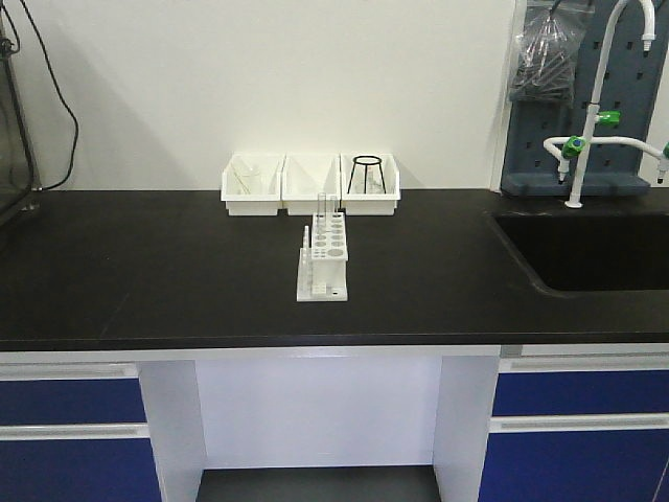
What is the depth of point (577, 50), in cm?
138.5
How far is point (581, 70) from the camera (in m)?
1.406
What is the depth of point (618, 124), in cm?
147.1
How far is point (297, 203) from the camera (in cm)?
135.8
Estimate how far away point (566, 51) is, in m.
1.373
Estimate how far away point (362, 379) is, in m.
1.412
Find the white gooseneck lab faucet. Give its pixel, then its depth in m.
(575, 147), 1.179 m
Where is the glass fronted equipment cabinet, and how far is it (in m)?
(17, 182), 1.534 m
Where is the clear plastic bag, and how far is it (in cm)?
(549, 40), 138.1 cm
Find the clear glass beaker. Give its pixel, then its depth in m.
(250, 176), 1.517 m
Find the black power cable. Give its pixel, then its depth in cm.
(32, 23), 135.1 cm
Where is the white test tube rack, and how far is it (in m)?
(321, 261), 0.976 m
